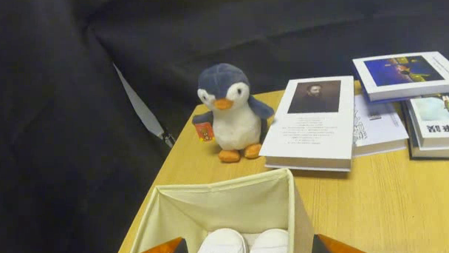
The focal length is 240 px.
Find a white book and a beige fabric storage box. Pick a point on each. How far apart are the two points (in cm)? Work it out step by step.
White book: pixel (313, 122), depth ~ 45.6 cm
Beige fabric storage box: pixel (213, 205), depth ~ 32.4 cm
Gap in the image plane ~ 22.7 cm
Depth gap = 45.6 - 32.4 = 13.2 cm
Total distance = sqrt(gap in the image plane**2 + depth gap**2) = sqrt(22.7**2 + 13.2**2) = 26.3 cm
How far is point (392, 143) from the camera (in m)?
0.404
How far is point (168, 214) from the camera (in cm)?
32.9
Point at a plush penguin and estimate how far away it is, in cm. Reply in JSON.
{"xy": [230, 112], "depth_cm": 48.2}
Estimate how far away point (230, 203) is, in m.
0.315
